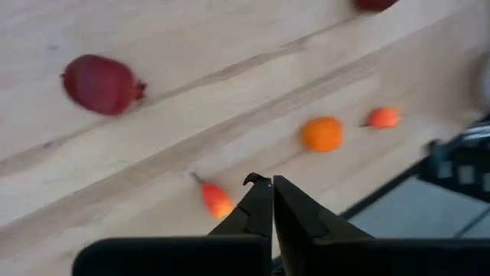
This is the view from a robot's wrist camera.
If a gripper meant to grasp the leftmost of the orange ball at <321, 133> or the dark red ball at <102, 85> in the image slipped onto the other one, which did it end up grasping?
The orange ball
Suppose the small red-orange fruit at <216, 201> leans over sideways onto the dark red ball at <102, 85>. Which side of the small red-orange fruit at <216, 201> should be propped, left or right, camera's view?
Left
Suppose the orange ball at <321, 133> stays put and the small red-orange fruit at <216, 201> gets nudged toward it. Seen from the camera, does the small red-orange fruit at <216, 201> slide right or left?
Right
